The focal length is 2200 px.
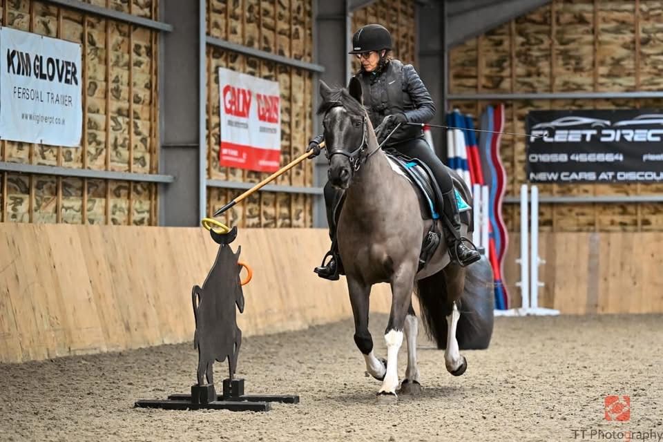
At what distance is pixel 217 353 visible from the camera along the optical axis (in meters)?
13.4

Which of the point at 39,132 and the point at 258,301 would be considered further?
the point at 258,301

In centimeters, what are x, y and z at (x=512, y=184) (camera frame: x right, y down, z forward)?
(306, -62, 3709)

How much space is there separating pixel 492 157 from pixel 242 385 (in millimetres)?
23229

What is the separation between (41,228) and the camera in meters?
18.2

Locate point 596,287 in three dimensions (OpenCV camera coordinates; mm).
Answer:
(4232, 1065, 35156)

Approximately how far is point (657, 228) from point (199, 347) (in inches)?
944

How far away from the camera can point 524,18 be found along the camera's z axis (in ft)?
123

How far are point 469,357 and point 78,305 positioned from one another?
3958 mm

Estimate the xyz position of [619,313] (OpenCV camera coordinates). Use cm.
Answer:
(451, 146, 3453)

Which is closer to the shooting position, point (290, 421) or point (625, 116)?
point (290, 421)

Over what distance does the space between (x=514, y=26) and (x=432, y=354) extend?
16988 millimetres

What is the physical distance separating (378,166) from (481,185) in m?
21.9

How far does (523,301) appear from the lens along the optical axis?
3394cm

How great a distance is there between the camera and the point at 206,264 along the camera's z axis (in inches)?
897

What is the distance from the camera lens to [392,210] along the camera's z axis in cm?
1367

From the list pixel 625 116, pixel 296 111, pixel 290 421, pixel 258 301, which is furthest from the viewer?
pixel 625 116

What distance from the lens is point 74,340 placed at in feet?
60.2

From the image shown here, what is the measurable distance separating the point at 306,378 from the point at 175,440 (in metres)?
6.23

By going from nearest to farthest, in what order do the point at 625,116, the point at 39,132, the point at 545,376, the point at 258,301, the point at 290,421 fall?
1. the point at 290,421
2. the point at 545,376
3. the point at 39,132
4. the point at 258,301
5. the point at 625,116

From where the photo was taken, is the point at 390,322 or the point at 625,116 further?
the point at 625,116

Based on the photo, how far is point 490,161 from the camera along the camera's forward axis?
36.6 meters

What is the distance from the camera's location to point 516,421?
12086 millimetres
